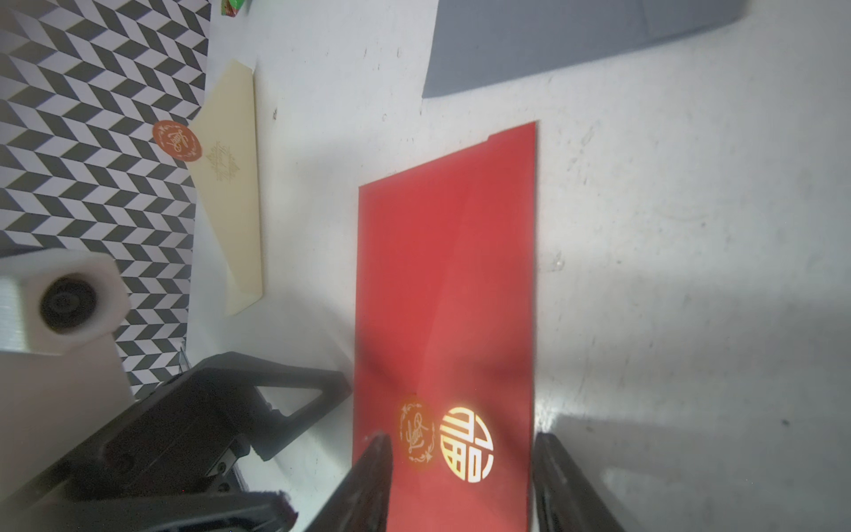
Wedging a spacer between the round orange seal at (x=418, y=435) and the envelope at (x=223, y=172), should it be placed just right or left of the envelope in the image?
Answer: Right
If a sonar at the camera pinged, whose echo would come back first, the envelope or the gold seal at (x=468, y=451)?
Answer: The gold seal
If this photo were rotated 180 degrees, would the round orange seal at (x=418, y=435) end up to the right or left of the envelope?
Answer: Left
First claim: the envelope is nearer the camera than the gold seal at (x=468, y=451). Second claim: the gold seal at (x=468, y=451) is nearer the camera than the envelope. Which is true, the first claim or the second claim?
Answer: The second claim
